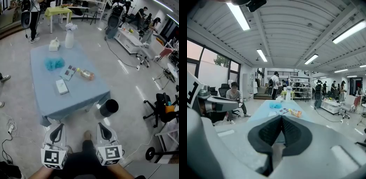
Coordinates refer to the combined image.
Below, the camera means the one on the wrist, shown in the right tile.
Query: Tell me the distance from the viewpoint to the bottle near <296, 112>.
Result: 0.49 m
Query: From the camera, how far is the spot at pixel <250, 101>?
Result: 3.51 m
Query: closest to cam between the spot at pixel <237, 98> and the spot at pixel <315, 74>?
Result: the spot at pixel <237, 98>
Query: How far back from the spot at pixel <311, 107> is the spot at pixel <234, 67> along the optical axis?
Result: 0.41 m
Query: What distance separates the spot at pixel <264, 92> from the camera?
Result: 4.84 m
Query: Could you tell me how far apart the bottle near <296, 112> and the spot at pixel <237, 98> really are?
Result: 1.88 m
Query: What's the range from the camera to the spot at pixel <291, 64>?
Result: 4.16 m
